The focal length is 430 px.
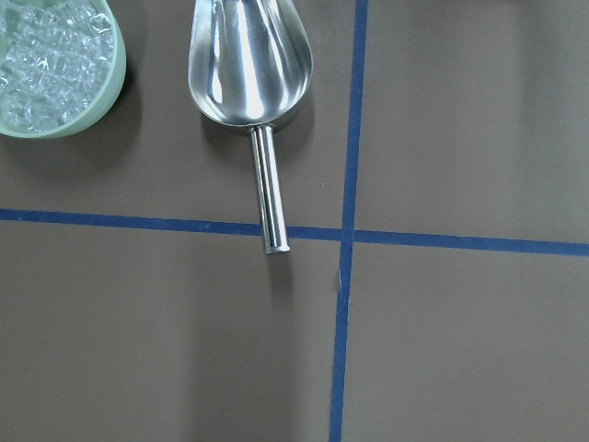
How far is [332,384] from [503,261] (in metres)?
0.169

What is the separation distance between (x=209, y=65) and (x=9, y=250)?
9.48 inches

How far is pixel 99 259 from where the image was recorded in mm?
368

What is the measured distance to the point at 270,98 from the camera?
1.104 ft

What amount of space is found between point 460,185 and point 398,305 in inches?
4.29

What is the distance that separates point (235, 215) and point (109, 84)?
138 millimetres

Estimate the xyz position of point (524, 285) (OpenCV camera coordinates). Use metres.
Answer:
(0.181, 0.052, 0.336)

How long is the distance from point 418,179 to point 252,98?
14.9cm

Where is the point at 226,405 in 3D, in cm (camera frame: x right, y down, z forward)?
(-5.7, 15.4, 35.2)

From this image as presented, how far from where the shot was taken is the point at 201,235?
1.187 feet

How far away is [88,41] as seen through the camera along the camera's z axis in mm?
340

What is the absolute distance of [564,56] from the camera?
0.343 m

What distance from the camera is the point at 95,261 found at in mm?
369

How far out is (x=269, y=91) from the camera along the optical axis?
33.8 cm

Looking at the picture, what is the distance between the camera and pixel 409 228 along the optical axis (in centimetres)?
34.6

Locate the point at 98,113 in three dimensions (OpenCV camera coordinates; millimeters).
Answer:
(-155, -83, 334)

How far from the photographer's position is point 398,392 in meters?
0.340
